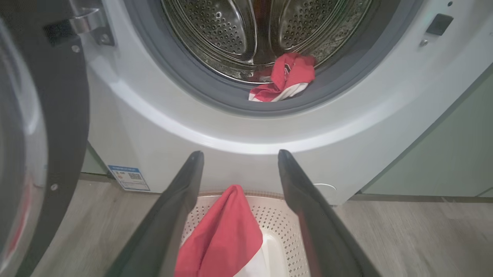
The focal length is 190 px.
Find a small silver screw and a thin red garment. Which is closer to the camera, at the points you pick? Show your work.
Small silver screw: at (105, 39), depth ≈ 24.2 cm
Thin red garment: at (223, 243), depth ≈ 37.1 cm
Depths: 24.2 < 37.1
Answer: small silver screw
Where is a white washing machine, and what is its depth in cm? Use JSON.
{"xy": [401, 60], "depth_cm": 25.9}
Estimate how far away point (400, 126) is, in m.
0.323
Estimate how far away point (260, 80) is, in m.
0.359
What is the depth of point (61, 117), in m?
0.200
